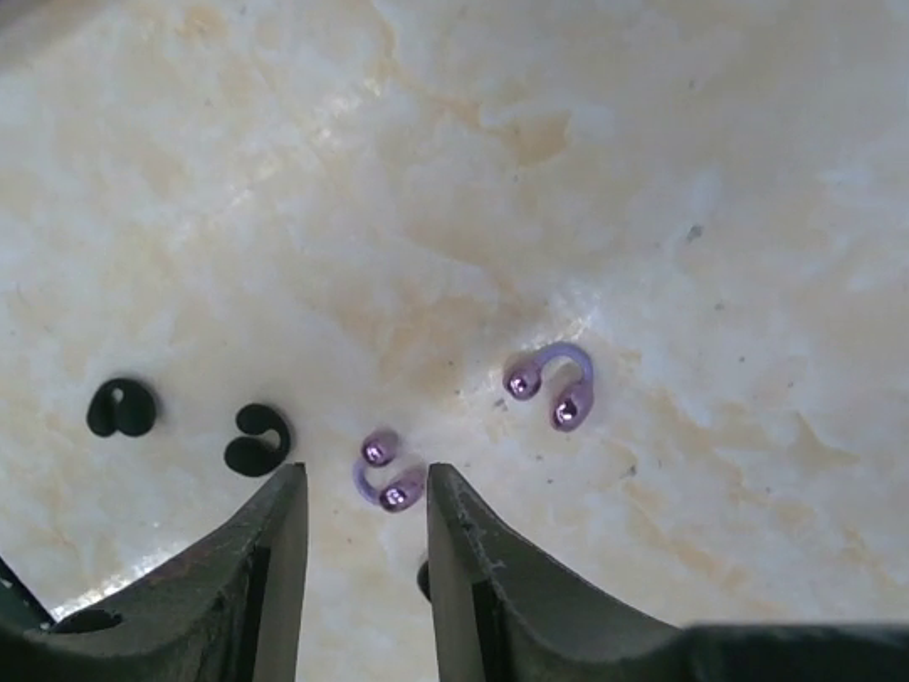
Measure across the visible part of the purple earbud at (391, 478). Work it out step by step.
True size ≈ 2.9 cm
Edges: (362, 443), (412, 504)
Apparent size = √((412 - 362)² + (504 - 443)²) = 79 px
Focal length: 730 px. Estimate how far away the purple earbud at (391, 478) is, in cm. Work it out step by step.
Distance from the camera = focal length × true size / apparent size = 730 × 2.9 / 79 = 26.8 cm
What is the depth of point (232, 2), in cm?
22.7
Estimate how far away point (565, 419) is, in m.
0.252
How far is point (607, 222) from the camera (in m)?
0.230
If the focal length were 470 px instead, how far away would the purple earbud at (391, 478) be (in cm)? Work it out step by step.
Distance from the camera = focal length × true size / apparent size = 470 × 2.9 / 79 = 17.3 cm
